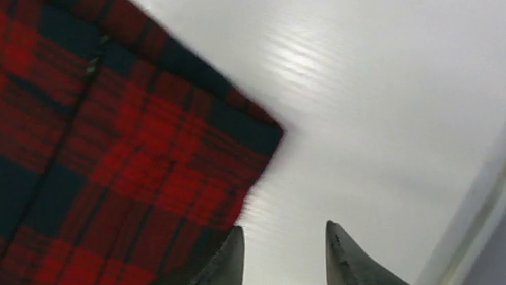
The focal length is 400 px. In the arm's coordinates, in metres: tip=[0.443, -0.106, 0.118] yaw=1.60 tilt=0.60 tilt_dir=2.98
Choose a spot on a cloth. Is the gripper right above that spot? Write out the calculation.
Cloth: at (118, 153)
Spot straight below the gripper: (269, 170)
Gap right in the picture ≈ -0.083 m
Gap up in the picture ≈ 0.014 m
Picture right, in the arm's axes = (cos(yaw), sin(yaw)) = (cos(1.60), sin(1.60)) = (-0.029, 1.000)
Picture up, in the arm's axes = (-sin(yaw), cos(yaw)) = (-1.000, -0.029)
Move = gap right × picture right + gap up × picture up = -0.083 × (-0.029, 1.000) + 0.014 × (-1.000, -0.029) = (-0.012, -0.083) m
Goal = tip + move = (0.443, -0.106) + (-0.012, -0.083) = (0.431, -0.189) m
Distance to move = √((-0.012)² + (-0.083)²) = 0.084 m
Lined up (within 0.02 m)? 0.084 ≥ 0.02, so no
